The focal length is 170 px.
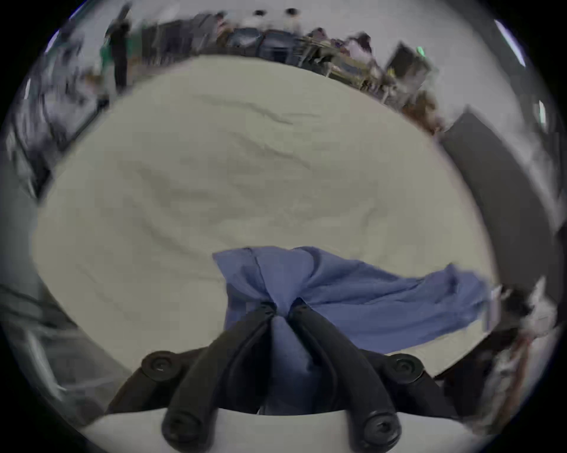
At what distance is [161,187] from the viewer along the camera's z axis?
0.259 metres

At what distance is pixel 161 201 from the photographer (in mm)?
249

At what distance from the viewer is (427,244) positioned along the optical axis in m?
0.298

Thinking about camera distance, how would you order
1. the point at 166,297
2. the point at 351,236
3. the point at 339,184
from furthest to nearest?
1. the point at 339,184
2. the point at 351,236
3. the point at 166,297

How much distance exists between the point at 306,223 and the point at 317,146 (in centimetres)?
21.8

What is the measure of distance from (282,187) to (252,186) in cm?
5.3

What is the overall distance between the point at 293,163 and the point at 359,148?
0.225 metres

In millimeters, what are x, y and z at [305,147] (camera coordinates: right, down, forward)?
(51, -186, 360)

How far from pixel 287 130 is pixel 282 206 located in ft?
0.762

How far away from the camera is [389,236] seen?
0.288m

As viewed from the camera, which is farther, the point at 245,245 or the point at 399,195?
the point at 399,195

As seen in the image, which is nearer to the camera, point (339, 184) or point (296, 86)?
point (339, 184)

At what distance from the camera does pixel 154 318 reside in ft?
0.590

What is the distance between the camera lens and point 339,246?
263mm

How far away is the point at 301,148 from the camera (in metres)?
0.356

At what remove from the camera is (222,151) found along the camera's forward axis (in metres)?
0.316

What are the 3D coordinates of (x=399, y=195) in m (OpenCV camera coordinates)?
(0.285, -0.078, 0.348)

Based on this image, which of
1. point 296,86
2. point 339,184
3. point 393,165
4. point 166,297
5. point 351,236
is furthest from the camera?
point 296,86

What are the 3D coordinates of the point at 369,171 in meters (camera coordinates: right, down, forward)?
(0.210, -0.137, 0.365)

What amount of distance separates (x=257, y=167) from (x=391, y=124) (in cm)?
73.1

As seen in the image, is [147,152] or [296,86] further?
[296,86]

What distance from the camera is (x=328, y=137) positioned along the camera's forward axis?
39.9 centimetres

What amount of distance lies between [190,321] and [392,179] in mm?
530
